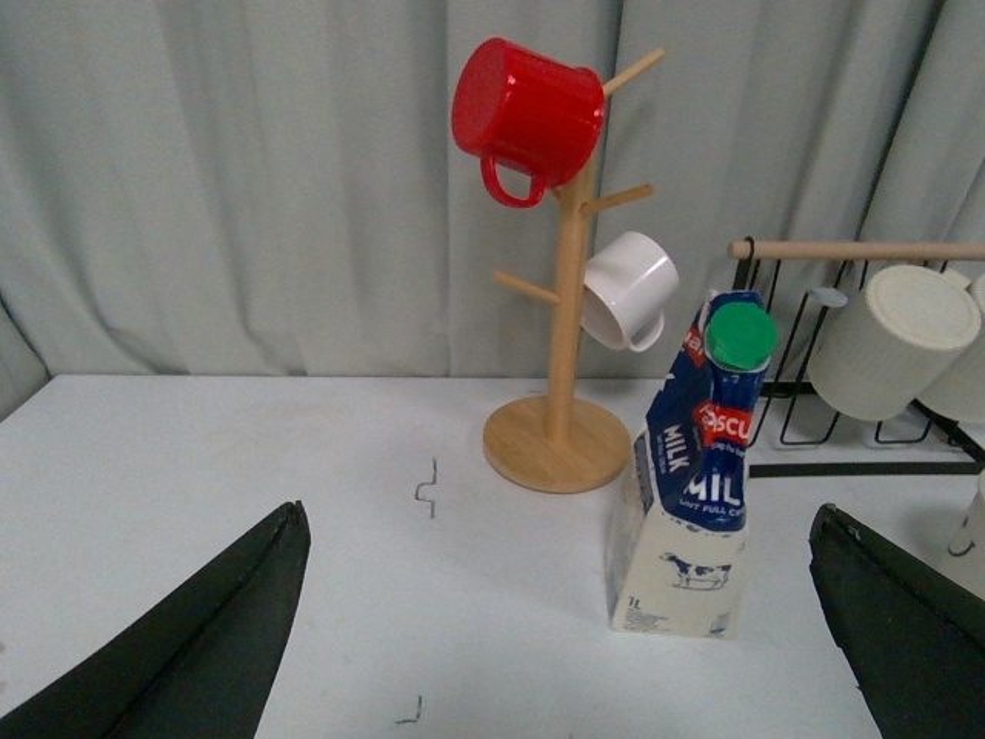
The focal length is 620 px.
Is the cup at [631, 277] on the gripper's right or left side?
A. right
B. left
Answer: A.
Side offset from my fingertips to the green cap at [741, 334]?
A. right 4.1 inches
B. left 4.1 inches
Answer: A.
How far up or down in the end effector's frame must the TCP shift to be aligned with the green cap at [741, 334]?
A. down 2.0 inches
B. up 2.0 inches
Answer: A.
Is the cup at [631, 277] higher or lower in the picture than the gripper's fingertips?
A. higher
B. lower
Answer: A.
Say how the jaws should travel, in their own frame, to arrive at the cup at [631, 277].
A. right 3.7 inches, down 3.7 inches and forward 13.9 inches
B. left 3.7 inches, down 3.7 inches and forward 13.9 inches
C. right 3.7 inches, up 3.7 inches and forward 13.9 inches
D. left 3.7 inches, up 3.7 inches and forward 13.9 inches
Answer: A.
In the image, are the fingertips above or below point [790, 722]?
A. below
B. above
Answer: B.
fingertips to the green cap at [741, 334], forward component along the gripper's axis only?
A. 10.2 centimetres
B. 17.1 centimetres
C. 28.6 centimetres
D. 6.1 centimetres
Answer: B.
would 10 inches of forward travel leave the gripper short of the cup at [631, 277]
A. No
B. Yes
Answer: B.
